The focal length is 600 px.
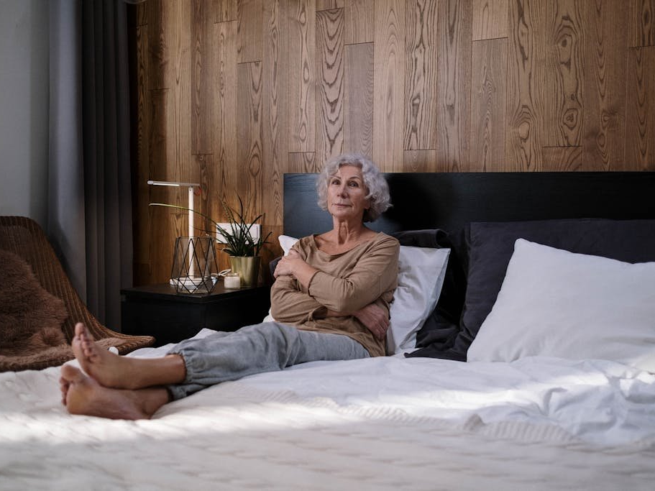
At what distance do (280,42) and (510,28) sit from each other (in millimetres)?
1135

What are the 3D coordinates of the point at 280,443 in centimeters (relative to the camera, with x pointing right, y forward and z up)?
(-9, 111, -37)

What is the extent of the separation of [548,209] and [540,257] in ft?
1.58

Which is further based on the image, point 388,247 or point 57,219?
point 57,219

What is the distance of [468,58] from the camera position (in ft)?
8.31

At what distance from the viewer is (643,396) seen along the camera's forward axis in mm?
1271

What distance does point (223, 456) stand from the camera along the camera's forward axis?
3.50ft

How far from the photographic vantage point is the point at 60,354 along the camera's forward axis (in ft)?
7.54

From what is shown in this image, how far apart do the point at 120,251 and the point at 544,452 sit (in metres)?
2.75

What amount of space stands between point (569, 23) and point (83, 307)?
240 cm

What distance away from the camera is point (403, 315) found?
7.22 feet

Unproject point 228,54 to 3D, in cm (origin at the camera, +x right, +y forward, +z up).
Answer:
(-52, 315, 99)

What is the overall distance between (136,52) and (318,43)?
1.15 metres

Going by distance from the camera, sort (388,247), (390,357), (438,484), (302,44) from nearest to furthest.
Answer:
1. (438,484)
2. (390,357)
3. (388,247)
4. (302,44)

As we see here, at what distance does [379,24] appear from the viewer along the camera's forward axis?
8.96ft

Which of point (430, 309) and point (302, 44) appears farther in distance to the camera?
point (302, 44)

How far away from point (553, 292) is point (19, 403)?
55.7 inches

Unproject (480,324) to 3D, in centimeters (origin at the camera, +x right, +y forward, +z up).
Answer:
(51, 202, -27)

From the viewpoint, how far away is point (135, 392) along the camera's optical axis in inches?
52.7

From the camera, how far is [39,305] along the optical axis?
2614 mm

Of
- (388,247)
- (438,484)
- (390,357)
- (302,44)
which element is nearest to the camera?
(438,484)

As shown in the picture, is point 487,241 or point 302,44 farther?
point 302,44

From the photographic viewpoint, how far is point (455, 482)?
950 mm
